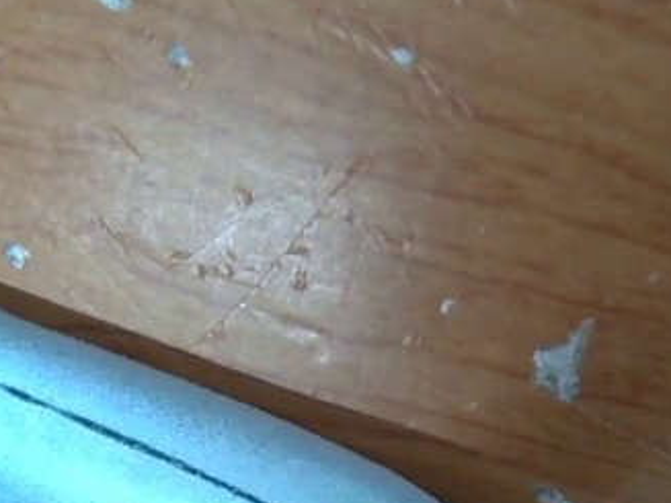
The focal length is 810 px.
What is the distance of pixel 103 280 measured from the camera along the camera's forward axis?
0.09m

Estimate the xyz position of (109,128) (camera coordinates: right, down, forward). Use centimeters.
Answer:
(-2.1, -1.1, 7.9)

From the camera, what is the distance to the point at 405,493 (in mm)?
84

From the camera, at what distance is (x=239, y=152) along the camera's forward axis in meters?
0.08

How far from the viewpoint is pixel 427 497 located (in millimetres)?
84

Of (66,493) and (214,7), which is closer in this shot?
(214,7)

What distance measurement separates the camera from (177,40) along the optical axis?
0.07 m

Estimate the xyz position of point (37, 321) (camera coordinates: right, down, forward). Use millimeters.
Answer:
(-33, 8, 92)

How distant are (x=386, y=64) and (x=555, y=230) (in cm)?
2.0

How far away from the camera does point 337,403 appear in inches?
3.32

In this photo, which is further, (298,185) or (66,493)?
(66,493)

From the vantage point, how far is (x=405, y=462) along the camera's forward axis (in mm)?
85

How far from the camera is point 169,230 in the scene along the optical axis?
8.2 centimetres

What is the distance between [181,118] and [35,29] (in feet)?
0.05

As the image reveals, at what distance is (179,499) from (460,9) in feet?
0.20

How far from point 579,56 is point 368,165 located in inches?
0.80

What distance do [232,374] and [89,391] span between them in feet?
0.05

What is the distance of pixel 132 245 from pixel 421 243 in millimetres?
30

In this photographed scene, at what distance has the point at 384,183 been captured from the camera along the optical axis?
0.239ft

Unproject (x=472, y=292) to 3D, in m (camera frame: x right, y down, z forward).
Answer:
(0.013, 0.004, 0.075)
